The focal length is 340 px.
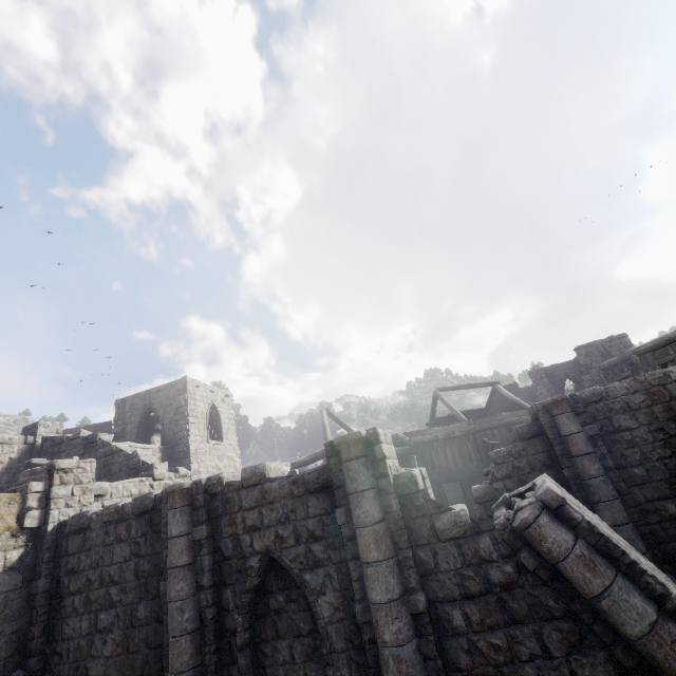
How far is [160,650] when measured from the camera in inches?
303

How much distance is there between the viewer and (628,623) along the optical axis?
5.01 metres

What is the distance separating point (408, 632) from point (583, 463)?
7218 millimetres

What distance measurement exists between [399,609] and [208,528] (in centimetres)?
466

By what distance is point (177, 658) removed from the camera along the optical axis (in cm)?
695

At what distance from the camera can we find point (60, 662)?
840 centimetres

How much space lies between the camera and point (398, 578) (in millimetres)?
6262

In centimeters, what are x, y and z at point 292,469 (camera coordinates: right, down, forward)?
(-255, 731, 1878)

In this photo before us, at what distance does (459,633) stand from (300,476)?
4.09 metres

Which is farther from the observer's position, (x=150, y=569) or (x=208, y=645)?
(x=150, y=569)

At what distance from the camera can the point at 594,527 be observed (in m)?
5.64

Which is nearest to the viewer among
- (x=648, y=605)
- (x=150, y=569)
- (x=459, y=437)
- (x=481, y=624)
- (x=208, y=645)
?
(x=648, y=605)

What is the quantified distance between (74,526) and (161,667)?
4.45 metres

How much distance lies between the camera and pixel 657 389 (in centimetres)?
1012

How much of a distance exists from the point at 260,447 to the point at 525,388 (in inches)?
1786

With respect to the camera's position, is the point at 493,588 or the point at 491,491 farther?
the point at 491,491

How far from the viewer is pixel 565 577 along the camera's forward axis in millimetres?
5535

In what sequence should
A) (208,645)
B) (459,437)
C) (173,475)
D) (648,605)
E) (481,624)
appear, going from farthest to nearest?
1. (459,437)
2. (173,475)
3. (208,645)
4. (481,624)
5. (648,605)

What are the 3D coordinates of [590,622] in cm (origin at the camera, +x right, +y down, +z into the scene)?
(407, 458, 544)

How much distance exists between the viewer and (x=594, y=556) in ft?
17.8

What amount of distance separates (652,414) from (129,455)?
2034 cm

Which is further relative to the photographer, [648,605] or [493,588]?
[493,588]

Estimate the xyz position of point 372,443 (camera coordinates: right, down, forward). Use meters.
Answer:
(0.74, 2.27, 7.31)
